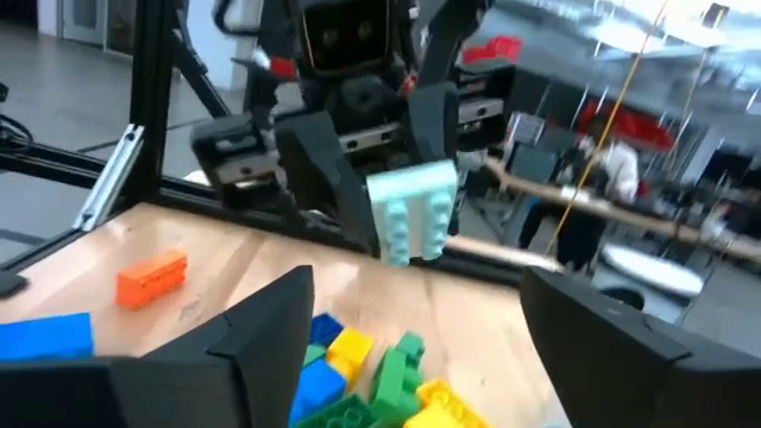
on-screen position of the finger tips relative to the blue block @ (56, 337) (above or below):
Above
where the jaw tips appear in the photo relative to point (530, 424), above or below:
Above
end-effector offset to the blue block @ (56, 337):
Left 0.231 meters; down 0.111 meters; forward 0.116 meters
